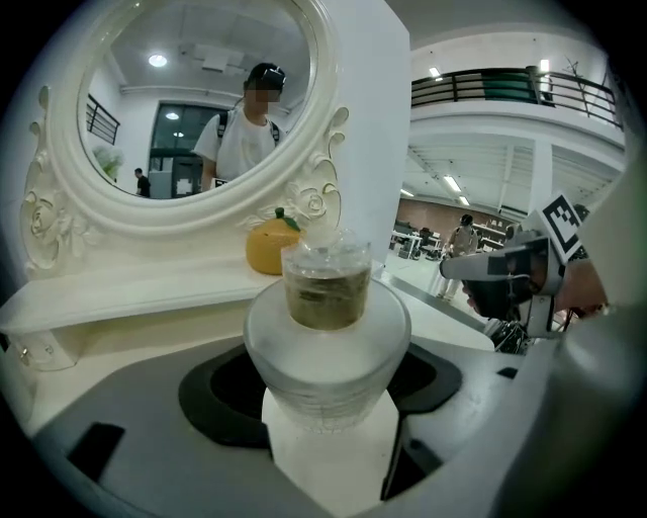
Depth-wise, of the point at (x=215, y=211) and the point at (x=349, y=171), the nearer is the point at (x=215, y=211).
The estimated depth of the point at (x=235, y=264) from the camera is 210 mm.
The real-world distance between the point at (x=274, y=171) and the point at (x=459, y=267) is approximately 290 mm.
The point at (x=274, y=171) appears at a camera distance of 222 mm.
